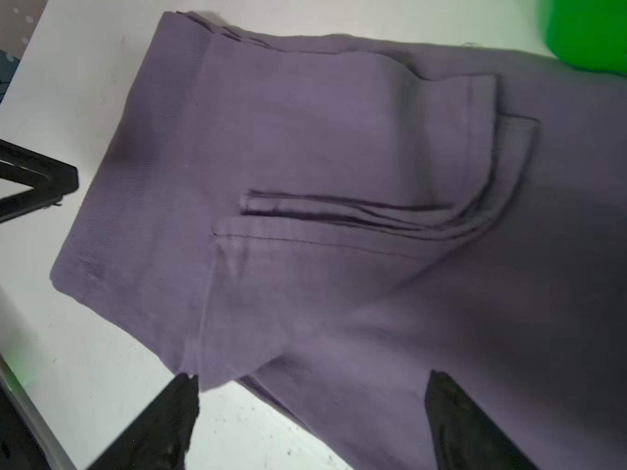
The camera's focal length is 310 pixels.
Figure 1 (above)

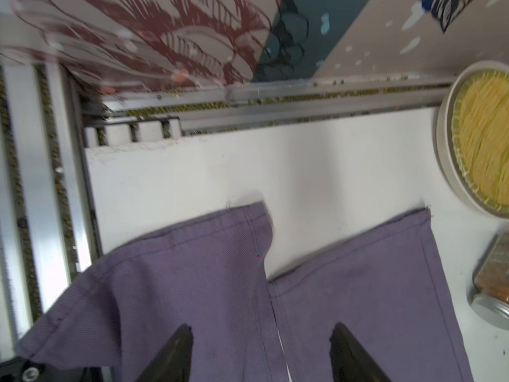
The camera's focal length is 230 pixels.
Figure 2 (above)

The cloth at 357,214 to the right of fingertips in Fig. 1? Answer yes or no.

Yes.

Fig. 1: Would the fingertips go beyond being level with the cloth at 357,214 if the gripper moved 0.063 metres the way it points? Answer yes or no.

No.

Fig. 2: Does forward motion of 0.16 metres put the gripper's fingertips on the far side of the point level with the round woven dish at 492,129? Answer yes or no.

No.

